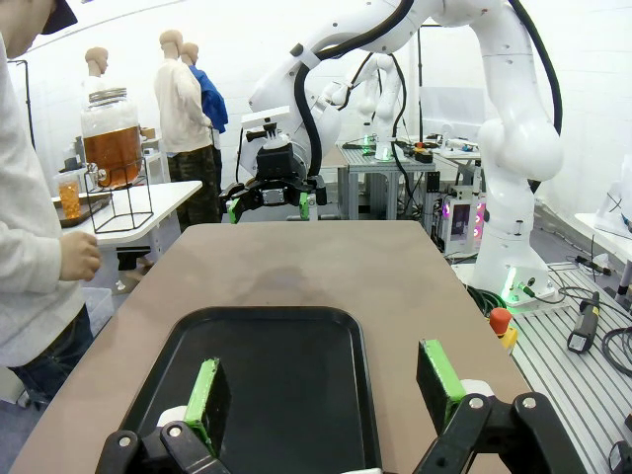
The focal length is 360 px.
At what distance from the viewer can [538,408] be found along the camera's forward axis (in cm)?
8.3

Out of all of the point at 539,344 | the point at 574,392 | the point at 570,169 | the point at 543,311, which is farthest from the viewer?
the point at 570,169

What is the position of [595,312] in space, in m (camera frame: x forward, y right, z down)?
(0.583, 0.588, 0.145)

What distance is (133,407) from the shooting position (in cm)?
33.2

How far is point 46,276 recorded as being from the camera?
1.386 feet

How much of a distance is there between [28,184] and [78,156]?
3641 millimetres

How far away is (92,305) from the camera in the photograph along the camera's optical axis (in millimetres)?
1231

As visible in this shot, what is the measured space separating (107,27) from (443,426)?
445.2 centimetres

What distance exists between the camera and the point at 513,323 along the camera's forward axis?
656 mm

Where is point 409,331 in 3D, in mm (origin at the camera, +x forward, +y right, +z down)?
(482, 129, 123)

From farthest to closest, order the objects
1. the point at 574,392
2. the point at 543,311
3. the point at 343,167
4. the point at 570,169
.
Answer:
the point at 570,169, the point at 343,167, the point at 543,311, the point at 574,392

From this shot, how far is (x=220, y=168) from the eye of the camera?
259.9cm

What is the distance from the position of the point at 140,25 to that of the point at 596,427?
4380 mm

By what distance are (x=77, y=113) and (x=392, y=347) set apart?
4411 mm

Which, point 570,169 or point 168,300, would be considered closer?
point 168,300

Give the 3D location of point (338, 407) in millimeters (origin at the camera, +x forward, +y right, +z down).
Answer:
(360, 22, 177)

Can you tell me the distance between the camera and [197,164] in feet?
7.03

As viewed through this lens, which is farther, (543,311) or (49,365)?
(543,311)

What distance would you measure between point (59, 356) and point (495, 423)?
0.65m

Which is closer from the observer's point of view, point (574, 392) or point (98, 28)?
point (574, 392)

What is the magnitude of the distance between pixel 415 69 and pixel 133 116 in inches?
126.00

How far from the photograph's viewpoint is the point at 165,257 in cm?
72.0

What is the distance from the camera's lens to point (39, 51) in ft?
9.63
